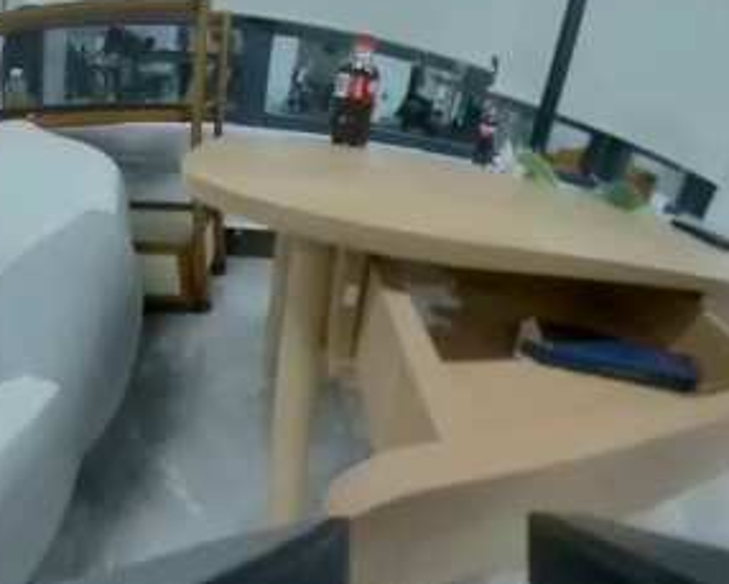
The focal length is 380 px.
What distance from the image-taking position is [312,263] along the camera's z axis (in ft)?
0.853

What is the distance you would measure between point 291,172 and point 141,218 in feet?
3.067

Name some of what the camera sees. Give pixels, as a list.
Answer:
- drawer (592, 427)

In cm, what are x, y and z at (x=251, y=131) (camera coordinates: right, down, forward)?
(-37.2, -51.6, 120.3)

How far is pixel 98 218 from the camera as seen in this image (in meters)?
0.487

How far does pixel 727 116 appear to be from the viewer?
147.0 centimetres

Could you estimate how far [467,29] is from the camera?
1189 millimetres

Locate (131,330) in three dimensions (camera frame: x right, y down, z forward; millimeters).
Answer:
(-299, 45, 466)

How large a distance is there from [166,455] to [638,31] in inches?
83.54

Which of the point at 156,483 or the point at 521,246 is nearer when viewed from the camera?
the point at 521,246

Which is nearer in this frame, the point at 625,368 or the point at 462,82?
the point at 625,368

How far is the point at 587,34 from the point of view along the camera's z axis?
1227 mm

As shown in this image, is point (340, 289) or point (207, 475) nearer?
point (340, 289)

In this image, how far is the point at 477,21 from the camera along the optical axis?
1.180 meters

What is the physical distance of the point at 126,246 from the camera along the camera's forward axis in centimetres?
49.1

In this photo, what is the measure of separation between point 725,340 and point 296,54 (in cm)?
146.6

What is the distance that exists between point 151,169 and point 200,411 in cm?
79.8

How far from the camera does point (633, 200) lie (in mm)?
579
